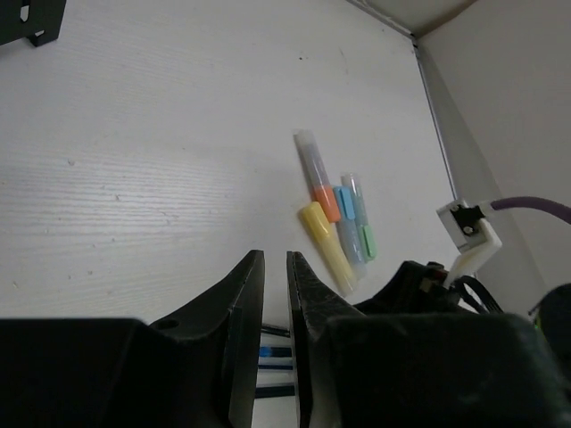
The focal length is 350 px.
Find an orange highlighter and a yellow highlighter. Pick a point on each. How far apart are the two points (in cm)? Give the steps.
Orange highlighter: pixel (306, 143), depth ≈ 42.3 cm
Yellow highlighter: pixel (312, 214), depth ≈ 39.0 cm
Gap in the image plane ≈ 8.7 cm
Depth gap = 42.3 − 39.0 = 3.3 cm
Straight-line distance = √(gap in the image plane² + depth gap²) = √(8.7² + 3.3²) = 9.3 cm
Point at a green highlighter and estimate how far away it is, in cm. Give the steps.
Pixel: (350, 180)
Edge pixels: (348, 174), (374, 257)
Span in the image = √((374 − 348)² + (257 − 174)²) = 87 px
Actual span ≈ 11.5 cm
Depth = focal length × actual span / span in the image = 350 × 11.5 / 87 = 46.3 cm
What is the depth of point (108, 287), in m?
0.256
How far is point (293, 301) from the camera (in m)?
0.091
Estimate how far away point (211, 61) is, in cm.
37.1
